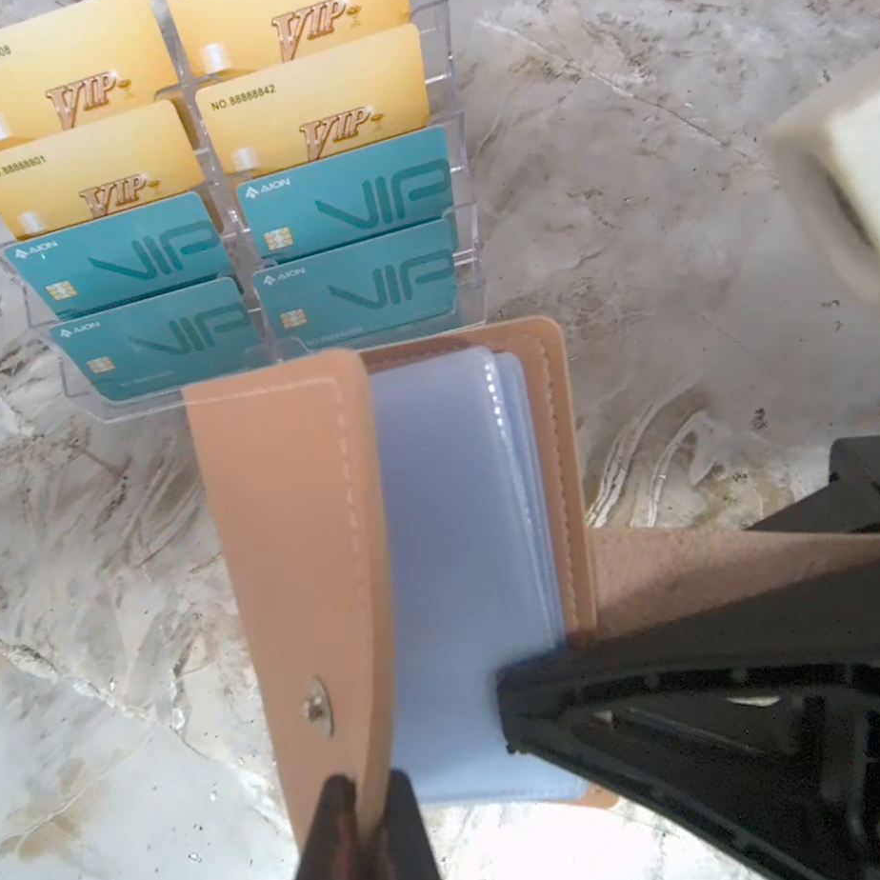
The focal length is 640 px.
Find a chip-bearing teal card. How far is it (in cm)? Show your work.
Pixel: (371, 190)
Opposite edges: (249, 226), (449, 167)
Span in pixels = sqrt((449 - 249)**2 + (226 - 167)**2) = 209 px
Actual span ~ 8.5 cm
Distance = focal length * actual span / span in pixels = 640 * 8.5 / 209 = 26.0 cm
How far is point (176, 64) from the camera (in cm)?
24.8
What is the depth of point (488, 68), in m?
0.327
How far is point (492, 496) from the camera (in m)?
0.127
